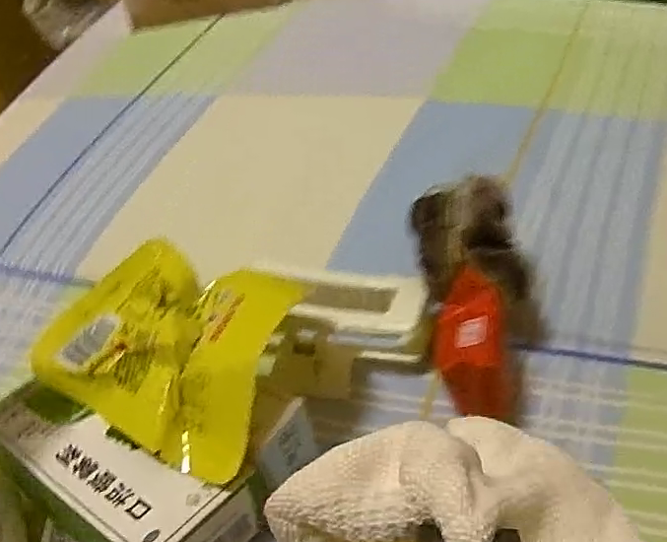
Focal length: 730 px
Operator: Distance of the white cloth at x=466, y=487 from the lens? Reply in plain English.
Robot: Around 13.1 centimeters.
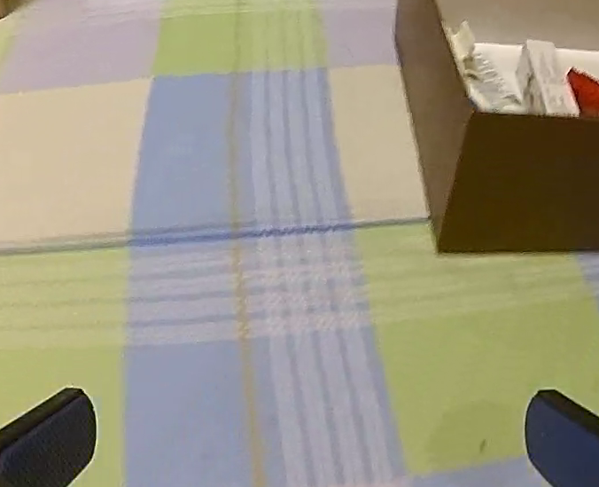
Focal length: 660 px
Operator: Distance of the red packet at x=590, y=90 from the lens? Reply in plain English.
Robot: Around 46.9 centimeters.
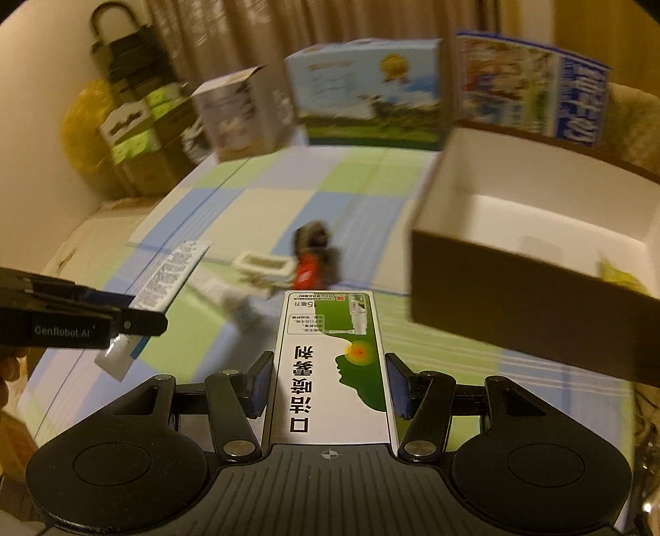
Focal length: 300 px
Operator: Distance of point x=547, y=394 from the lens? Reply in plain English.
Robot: Around 21.6 centimeters.
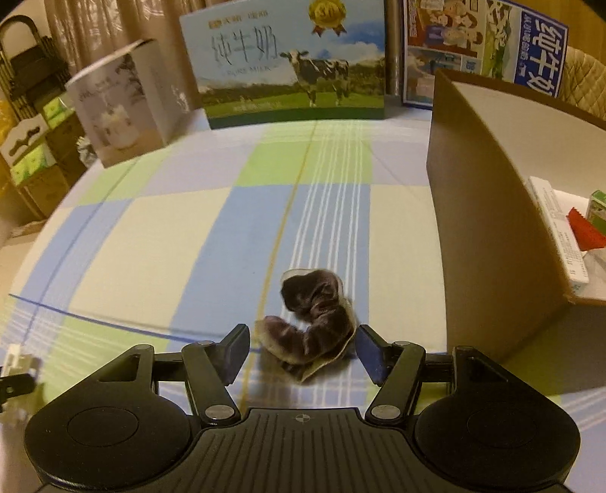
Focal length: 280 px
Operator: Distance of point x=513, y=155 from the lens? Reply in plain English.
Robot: Around 23.1 centimeters.
